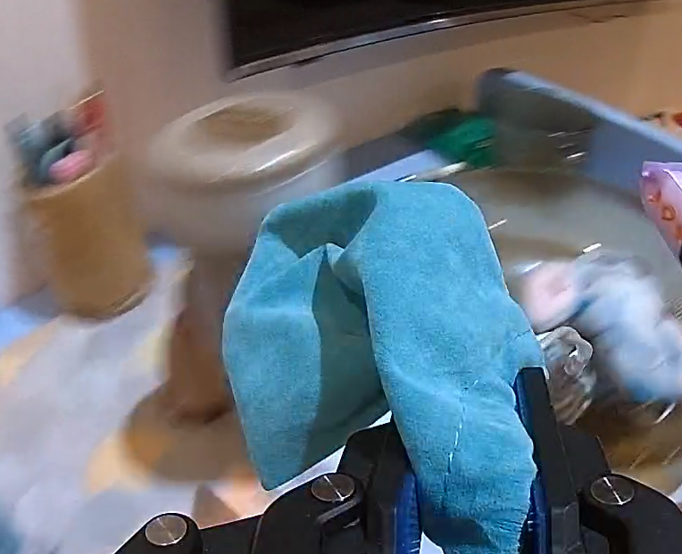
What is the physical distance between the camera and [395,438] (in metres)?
0.096

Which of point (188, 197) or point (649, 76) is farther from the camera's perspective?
point (649, 76)

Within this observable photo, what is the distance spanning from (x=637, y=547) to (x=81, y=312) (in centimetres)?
42.5

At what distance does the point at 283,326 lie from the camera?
0.120 m

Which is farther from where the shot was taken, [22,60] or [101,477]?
[22,60]

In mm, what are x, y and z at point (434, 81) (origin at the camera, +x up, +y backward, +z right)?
(228, -605, 103)

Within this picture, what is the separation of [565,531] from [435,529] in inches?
0.95

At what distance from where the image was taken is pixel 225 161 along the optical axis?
170mm

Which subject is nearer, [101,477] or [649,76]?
[101,477]

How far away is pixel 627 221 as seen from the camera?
38.8cm

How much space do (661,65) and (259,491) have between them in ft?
3.466

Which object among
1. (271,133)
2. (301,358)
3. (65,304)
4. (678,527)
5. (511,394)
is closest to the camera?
(678,527)

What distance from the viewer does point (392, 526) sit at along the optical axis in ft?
0.247

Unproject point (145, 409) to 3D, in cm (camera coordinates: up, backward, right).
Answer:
(-8.7, -34.1, -13.2)

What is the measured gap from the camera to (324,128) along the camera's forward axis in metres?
0.186

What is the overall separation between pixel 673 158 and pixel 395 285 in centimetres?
46.2

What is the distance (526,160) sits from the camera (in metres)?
0.472

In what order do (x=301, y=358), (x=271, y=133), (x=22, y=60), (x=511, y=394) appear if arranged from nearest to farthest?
(x=511, y=394) → (x=301, y=358) → (x=271, y=133) → (x=22, y=60)

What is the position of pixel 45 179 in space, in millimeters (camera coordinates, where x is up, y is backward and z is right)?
(63, -348, -215)

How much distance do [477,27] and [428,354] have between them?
60.2 cm

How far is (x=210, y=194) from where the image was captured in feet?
0.575

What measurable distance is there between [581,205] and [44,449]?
1.473ft

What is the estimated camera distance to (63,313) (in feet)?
1.396
